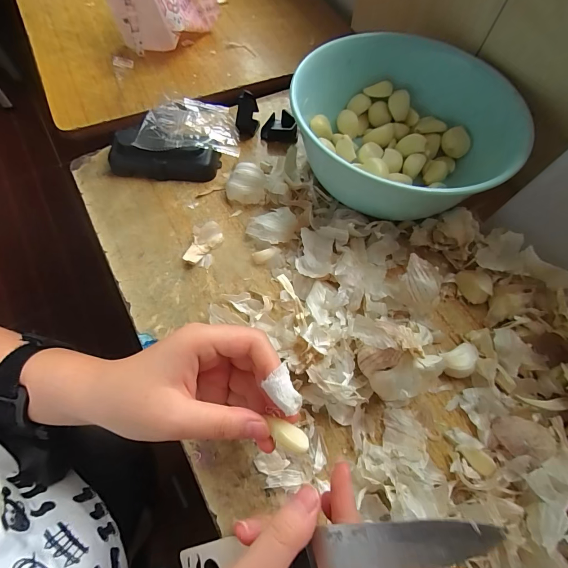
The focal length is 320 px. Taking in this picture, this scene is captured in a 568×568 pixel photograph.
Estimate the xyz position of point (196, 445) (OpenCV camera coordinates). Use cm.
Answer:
(-6.0, 11.1, 22.1)

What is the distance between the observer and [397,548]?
0.452 feet

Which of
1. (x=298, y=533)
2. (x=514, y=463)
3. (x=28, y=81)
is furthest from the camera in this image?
(x=28, y=81)

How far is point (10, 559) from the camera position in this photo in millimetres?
177

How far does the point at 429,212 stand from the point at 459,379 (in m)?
0.14

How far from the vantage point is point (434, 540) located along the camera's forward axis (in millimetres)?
131

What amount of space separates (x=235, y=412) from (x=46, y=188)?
1.21 metres

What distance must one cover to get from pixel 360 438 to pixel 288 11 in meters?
0.46

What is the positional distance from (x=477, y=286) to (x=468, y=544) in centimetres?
18.7

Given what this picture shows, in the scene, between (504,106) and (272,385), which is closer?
(272,385)

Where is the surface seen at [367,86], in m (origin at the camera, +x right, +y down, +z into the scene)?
(0.082, -0.193, 0.314)

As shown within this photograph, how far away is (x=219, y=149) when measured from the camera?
28.8cm

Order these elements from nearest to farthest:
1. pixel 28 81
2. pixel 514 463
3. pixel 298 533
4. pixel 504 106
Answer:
pixel 298 533 < pixel 514 463 < pixel 504 106 < pixel 28 81

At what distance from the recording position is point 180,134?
0.961 ft

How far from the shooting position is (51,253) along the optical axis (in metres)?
1.09

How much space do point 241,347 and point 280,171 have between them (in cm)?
19.7

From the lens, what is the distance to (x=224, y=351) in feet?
0.63

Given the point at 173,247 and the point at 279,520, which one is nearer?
the point at 279,520

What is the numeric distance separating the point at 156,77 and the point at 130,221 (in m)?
0.17

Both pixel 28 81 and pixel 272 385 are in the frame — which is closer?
pixel 272 385

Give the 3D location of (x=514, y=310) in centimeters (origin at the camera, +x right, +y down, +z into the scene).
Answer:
(18.0, 2.0, 25.0)

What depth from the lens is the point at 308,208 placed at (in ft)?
0.97

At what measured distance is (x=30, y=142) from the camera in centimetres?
99.5
